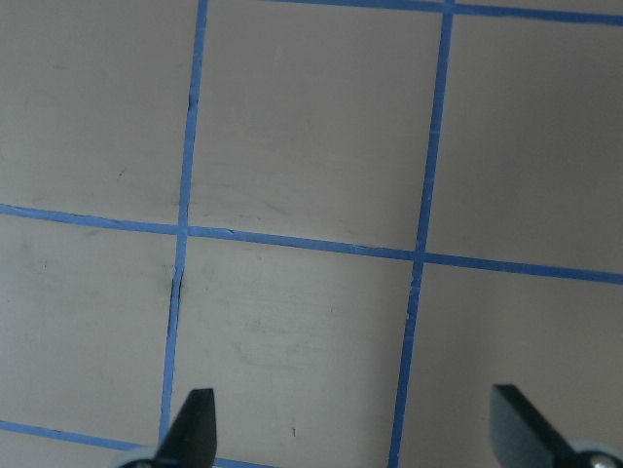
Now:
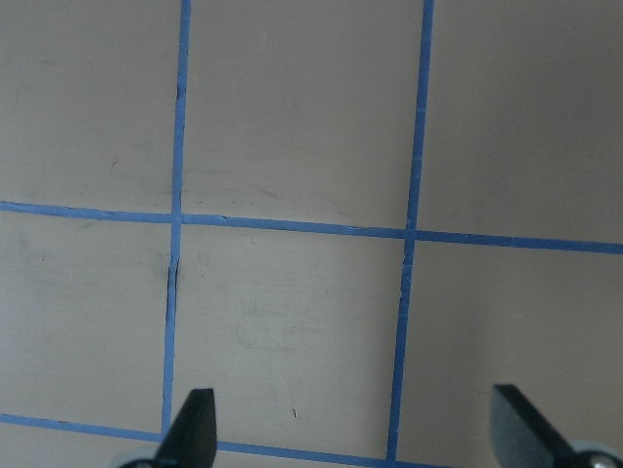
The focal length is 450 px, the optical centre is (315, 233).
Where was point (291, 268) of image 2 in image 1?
[297, 285]
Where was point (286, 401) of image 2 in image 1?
[286, 420]
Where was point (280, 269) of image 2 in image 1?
[286, 286]
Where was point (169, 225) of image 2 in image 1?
[175, 237]
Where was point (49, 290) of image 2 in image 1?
[50, 296]
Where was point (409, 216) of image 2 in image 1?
[418, 238]
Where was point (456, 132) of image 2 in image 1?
[469, 155]
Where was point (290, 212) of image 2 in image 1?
[298, 228]
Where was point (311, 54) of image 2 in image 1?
[327, 70]
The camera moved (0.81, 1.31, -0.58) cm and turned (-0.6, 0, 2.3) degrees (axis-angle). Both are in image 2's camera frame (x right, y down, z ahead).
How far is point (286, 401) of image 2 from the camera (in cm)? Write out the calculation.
Match in image 1: (286, 420)
Lens distortion: small
Without the rotation = (286, 420) rotated by (0.6, 0, -2.3) degrees = (294, 416)
Disparity in y = 416 - 401 = 15 px
Pixels from centre = 416 - 233 = 183 px
Depth = (focal length × move down - pixels from centre × move ahead) / disparity = (450 × 1.31 - 183 × (-0.58)) / 15 = (589.5 - (-106.14)) / 15 = 695.64 / 15 = 46.4 cm
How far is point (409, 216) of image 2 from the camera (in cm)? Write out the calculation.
Match in image 1: (418, 238)
Lens distortion: small
Without the rotation = (418, 238) rotated by (0.6, 0, -2.3) degrees = (418, 229)
Disparity in y = 229 - 216 = 13 px
Pixels from centre = 229 - 233 = -4 px
Depth = (focal length × move down - pixels from centre × move ahead) / disparity = (450 × 1.31 - (-4) × (-0.58)) / 13 = (589.5 - 2.32) / 13 = 587.18 / 13 = 45.2 cm
